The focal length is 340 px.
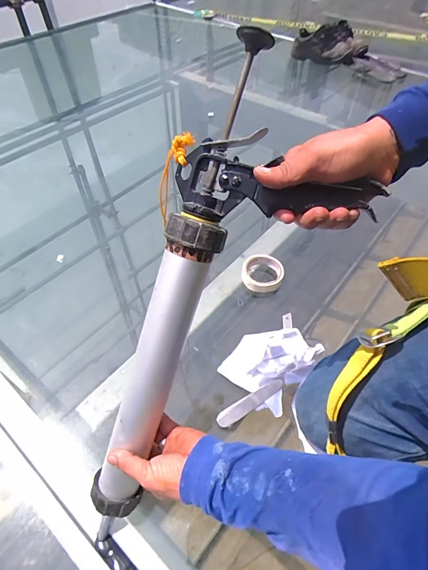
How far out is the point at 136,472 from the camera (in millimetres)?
382

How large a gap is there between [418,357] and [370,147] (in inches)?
10.72

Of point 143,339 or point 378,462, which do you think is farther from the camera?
point 143,339

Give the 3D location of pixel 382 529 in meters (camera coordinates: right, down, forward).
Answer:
(0.113, 0.164, 0.226)

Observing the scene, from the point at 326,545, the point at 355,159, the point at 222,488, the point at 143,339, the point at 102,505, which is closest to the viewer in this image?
the point at 326,545

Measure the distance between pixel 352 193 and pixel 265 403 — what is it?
399 mm

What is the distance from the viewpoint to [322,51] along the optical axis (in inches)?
61.03

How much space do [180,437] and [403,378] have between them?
28.7 centimetres

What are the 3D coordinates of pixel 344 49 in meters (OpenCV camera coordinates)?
(0.603, -1.090, 1.558)

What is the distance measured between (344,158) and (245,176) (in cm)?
9.5

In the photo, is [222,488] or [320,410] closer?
[222,488]

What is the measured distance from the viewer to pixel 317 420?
481 mm

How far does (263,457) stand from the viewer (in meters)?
0.331

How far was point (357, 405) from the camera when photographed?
17.62 inches

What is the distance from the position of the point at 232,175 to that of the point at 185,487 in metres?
0.325

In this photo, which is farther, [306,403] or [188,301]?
[306,403]

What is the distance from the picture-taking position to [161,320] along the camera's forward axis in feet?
1.220

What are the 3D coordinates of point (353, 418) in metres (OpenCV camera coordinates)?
(0.187, 0.179, 0.450)

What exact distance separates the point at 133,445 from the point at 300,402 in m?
0.246

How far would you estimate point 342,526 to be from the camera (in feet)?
0.798

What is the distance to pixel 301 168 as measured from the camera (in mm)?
306

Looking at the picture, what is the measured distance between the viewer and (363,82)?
1652 millimetres

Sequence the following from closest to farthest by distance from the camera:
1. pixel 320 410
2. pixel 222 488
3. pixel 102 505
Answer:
pixel 222 488
pixel 102 505
pixel 320 410
